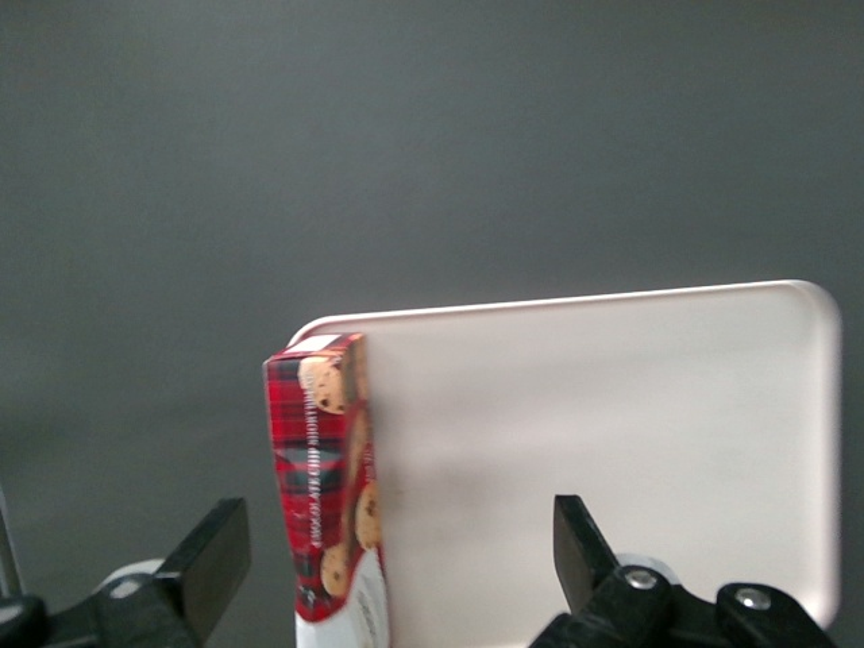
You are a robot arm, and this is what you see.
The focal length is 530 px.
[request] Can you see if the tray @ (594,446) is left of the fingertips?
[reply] No.
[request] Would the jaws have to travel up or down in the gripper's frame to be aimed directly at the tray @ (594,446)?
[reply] It's down.
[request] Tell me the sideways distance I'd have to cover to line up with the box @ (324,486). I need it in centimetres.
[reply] From here, 3.2cm left.
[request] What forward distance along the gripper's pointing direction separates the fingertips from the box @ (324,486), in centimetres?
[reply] 4.1cm ahead.
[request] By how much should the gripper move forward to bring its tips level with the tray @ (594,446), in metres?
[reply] 0.159m or so.
